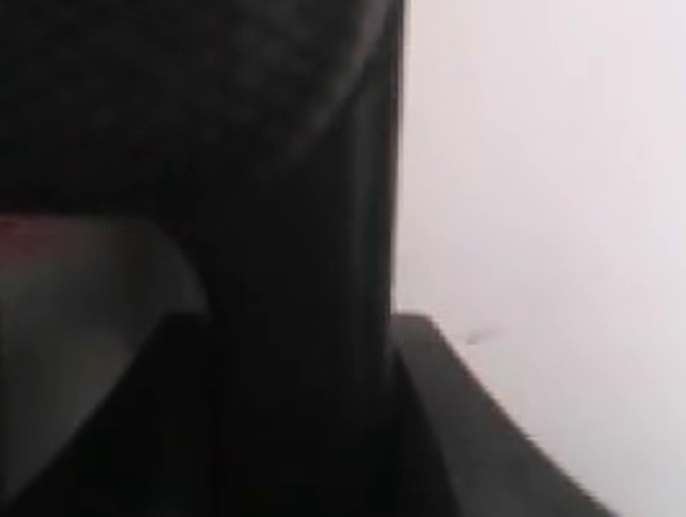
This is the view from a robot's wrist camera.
Prompt: Is the surface at (682, 284) set back farther from the camera than the surface at (173, 402)? True or false?
Response: true

Prompt: Can you measure the surface at (646, 122) to the surface at (101, 104) (cm)? Reply in plain English.
Response: That's roughly 7.2 cm.

Prompt: What depth would a depth sensor at the camera report for the surface at (101, 104) (cm)? Reply in plain English.
Response: About 7.8 cm.

Prompt: How far do you reckon the surface at (461, 482) is from the surface at (214, 101) (cm)? Reply in plain English.
Response: About 3.0 cm.

